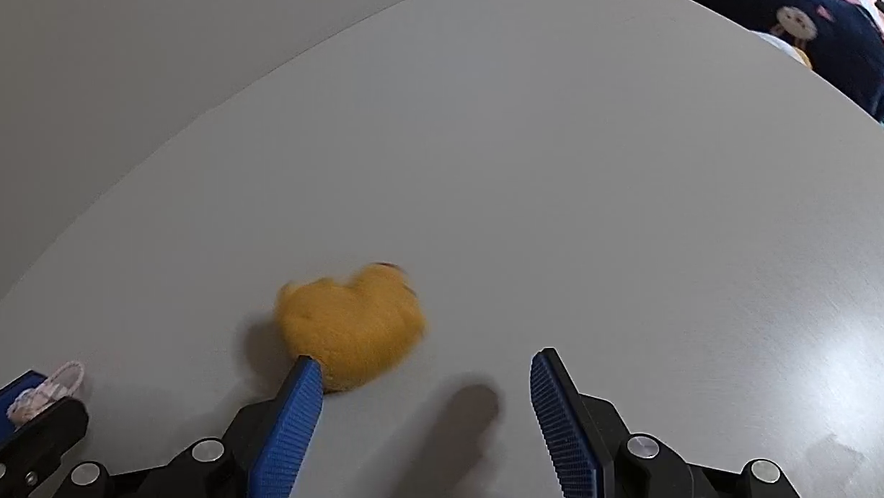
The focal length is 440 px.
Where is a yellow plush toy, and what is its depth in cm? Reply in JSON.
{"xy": [360, 328], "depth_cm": 13.3}
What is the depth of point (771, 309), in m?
0.132
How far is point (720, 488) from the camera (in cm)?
6.7
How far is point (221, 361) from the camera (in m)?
0.157
